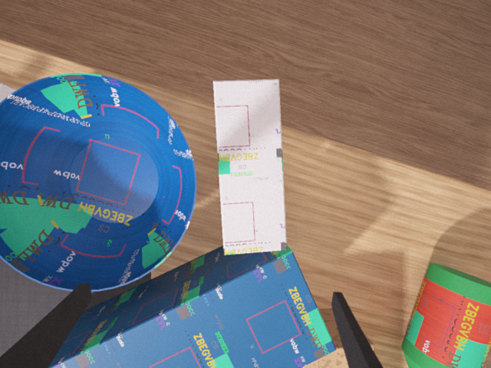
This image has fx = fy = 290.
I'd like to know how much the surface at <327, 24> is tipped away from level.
0 degrees
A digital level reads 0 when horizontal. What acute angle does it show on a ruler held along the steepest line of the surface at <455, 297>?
51 degrees
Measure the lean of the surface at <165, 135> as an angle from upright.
36 degrees
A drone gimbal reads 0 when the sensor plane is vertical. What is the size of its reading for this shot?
84 degrees
